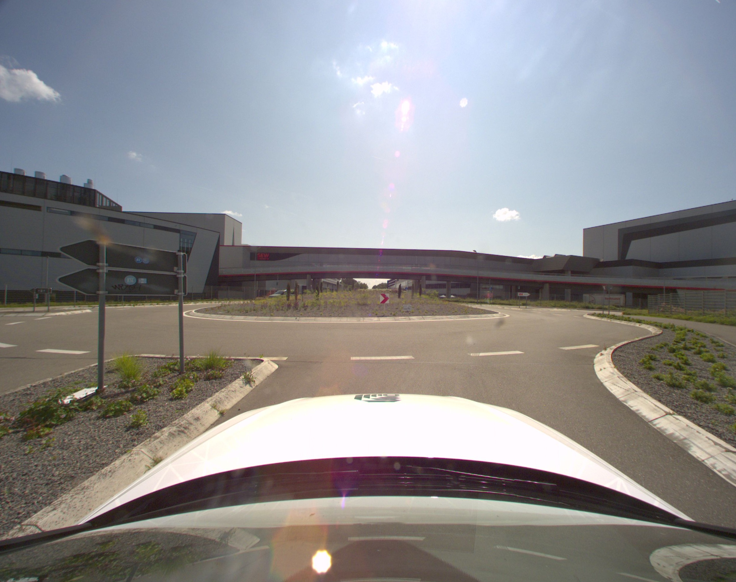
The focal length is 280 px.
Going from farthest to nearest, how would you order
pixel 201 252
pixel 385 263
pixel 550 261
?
1. pixel 550 261
2. pixel 385 263
3. pixel 201 252

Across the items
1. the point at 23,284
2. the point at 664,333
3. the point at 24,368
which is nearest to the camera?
the point at 24,368

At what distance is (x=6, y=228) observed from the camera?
35.7 metres

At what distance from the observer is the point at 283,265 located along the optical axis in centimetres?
7071

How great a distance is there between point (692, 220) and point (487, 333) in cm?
10879

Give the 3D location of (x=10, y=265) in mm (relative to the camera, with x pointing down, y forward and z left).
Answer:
(-3042, 35889, 47280)

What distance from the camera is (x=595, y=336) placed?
9.97 m

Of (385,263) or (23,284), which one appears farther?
(385,263)

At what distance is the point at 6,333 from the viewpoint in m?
9.86

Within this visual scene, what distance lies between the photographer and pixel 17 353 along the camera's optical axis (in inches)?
266

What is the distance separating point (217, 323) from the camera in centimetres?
1237

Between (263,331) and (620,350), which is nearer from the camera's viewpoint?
(620,350)

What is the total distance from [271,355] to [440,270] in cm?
5461

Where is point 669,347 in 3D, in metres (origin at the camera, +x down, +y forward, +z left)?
(1.53, 7.37, -7.94)

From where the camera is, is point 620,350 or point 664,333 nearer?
point 620,350

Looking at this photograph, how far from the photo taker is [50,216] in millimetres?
38130

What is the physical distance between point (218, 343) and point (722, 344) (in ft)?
50.1

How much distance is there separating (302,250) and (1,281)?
46544 mm

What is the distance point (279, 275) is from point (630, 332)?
58.4 metres

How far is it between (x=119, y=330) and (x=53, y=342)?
252cm

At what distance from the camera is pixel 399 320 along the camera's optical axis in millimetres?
13398

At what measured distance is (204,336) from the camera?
9077 mm

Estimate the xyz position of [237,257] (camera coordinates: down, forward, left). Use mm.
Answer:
(-7921, 69348, 34072)
